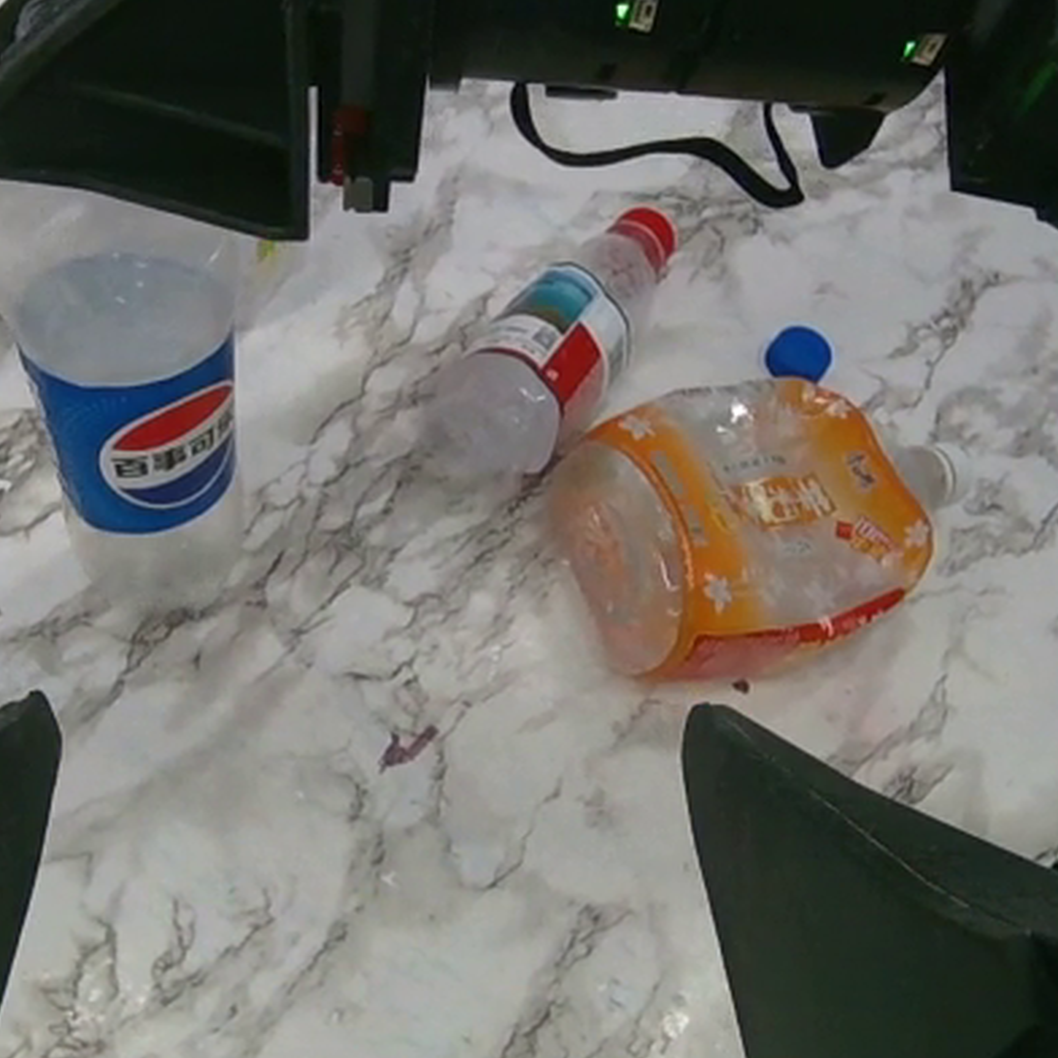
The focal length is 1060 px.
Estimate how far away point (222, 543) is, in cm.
40.4
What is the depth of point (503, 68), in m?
0.212
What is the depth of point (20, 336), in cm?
28.1
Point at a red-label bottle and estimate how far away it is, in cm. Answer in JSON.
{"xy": [530, 368], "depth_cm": 42.3}
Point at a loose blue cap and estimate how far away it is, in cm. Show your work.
Pixel: (792, 349)
Opposite edges: (768, 348), (832, 357)
Apparent size = √((832 - 768)² + (357 - 348)²) = 65 px
Physical size ≈ 3.2 cm
Distance = focal length · physical size / apparent size = 1060 · 3.2 / 65 = 52.2 cm
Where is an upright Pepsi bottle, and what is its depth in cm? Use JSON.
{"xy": [141, 419], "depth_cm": 30.7}
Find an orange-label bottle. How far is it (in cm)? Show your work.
Pixel: (746, 511)
Opposite edges: (580, 590), (891, 459)
Apparent size = √((891 - 580)² + (590 - 459)²) = 337 px
Physical size ≈ 14.5 cm
Distance = focal length · physical size / apparent size = 1060 · 14.5 / 337 = 45.6 cm
